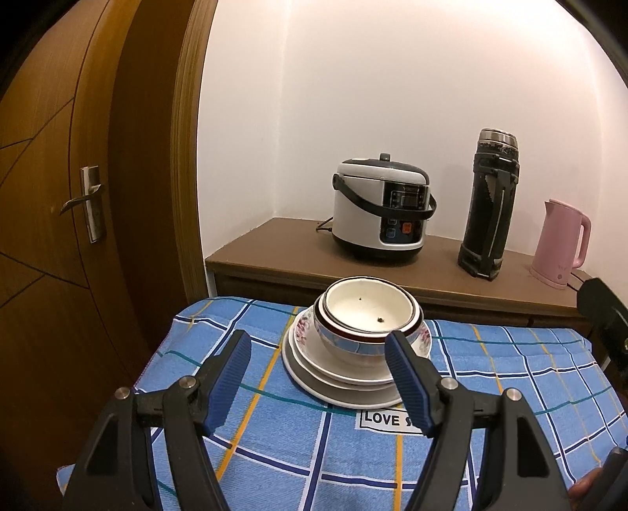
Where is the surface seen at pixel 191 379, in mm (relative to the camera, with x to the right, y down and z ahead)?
(-45, 39, 73)

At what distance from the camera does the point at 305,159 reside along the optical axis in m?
0.715

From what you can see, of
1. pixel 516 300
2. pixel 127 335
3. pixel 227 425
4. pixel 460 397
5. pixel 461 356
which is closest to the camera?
pixel 460 397

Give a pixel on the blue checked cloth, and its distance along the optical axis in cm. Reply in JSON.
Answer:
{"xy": [275, 452], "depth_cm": 17.6}

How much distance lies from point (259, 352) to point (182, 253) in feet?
0.727

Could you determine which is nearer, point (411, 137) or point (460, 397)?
point (460, 397)

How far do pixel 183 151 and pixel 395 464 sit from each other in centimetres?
50.5

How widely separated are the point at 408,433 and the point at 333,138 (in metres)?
0.754

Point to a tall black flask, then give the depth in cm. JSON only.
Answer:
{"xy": [489, 204], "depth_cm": 39.1}

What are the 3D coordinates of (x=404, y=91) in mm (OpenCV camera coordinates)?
(275, -559, 562)

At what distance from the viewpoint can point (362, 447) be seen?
18.4cm

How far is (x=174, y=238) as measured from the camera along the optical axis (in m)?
0.354

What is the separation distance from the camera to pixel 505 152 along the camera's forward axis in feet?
1.097

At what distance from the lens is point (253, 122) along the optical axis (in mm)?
525

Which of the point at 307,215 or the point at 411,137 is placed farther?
the point at 307,215

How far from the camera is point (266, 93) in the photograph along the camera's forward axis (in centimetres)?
54.2

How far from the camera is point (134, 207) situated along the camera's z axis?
13.81 inches

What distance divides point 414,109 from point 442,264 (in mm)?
492

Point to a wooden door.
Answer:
(59, 197)

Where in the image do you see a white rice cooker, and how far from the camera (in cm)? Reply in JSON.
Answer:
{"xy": [381, 208], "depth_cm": 41.5}

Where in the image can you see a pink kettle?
(561, 244)

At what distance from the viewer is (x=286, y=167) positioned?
2.413 feet

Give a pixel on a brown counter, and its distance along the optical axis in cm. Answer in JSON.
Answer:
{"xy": [275, 244], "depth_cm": 55.9}
